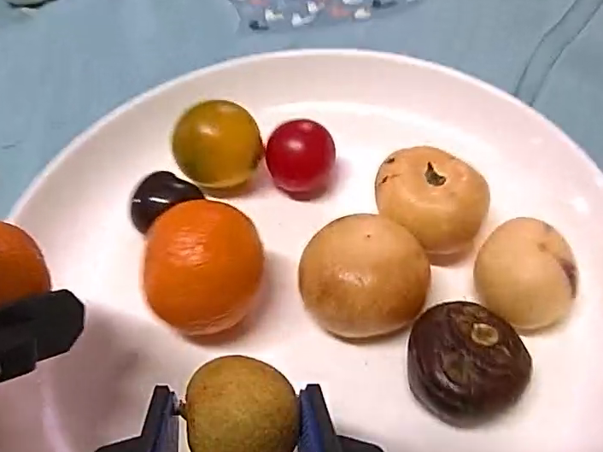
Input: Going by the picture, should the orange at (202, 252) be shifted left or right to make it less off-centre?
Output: right
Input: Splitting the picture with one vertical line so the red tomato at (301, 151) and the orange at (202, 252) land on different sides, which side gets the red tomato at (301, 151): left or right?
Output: right
